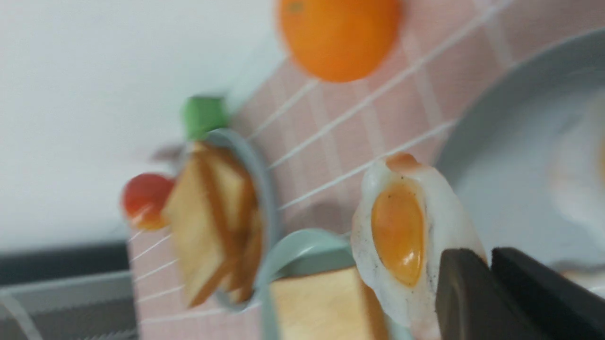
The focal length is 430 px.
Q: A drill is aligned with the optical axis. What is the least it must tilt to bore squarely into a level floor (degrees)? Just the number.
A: 56
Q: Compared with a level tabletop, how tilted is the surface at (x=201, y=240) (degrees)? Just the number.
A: 1
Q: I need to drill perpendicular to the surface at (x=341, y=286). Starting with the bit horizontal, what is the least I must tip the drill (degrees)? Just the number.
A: 89
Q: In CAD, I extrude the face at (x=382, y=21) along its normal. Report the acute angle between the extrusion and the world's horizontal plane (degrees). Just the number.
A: 3
